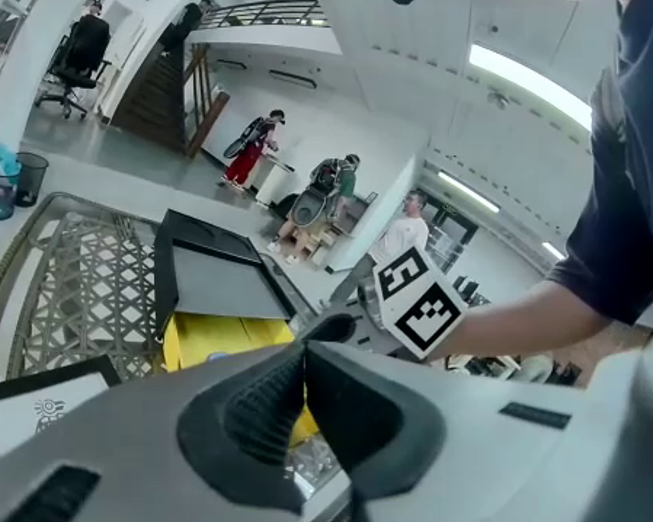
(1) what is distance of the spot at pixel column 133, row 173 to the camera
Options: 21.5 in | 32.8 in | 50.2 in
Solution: 50.2 in
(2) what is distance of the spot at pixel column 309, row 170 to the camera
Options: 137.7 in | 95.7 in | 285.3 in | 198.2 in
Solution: 137.7 in
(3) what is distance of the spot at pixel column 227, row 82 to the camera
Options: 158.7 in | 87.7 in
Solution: 158.7 in
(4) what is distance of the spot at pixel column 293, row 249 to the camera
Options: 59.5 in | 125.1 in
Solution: 125.1 in
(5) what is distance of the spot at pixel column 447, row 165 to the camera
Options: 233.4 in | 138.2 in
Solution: 138.2 in
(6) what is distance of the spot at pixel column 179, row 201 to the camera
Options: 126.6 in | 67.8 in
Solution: 67.8 in
